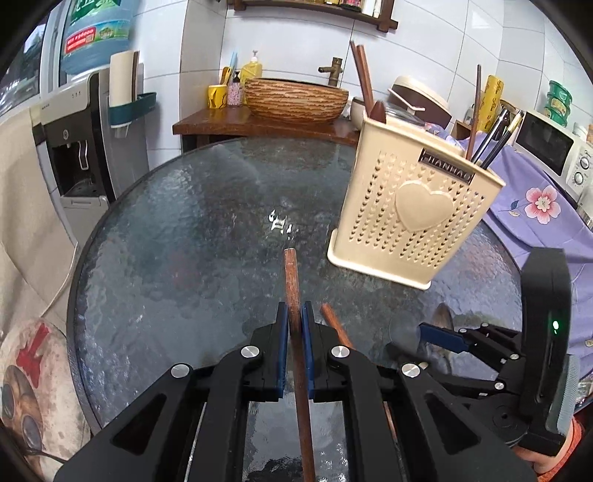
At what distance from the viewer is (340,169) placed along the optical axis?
44.8 centimetres

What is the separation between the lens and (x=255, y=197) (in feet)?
1.062

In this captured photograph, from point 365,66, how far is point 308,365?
24.3 centimetres

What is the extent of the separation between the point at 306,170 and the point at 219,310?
317 millimetres

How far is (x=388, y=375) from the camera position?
0.069 meters

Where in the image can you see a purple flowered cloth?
(537, 207)

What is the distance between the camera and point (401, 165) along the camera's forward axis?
0.156 meters

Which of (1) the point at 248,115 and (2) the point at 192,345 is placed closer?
(2) the point at 192,345

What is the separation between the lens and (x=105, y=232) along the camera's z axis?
228mm

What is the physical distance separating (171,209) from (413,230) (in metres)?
0.299

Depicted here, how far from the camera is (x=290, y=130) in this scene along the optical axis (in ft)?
2.038

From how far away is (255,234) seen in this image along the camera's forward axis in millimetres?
268

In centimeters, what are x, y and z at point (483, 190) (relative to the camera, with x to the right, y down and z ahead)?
(16.0, -5.0, 14.1)

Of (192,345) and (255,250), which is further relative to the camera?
(255,250)

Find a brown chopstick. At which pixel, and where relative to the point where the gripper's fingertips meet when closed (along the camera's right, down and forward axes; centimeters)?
[292,281], offset (-0.2, -1.6, -0.2)

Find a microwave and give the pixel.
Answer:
(552, 148)

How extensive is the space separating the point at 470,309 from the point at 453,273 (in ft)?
0.203

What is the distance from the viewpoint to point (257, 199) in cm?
32.1

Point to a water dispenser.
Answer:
(74,148)

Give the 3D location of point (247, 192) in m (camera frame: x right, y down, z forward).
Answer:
(-0.074, -0.085, 0.331)

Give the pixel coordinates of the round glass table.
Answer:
(178,230)

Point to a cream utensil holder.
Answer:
[411,207]
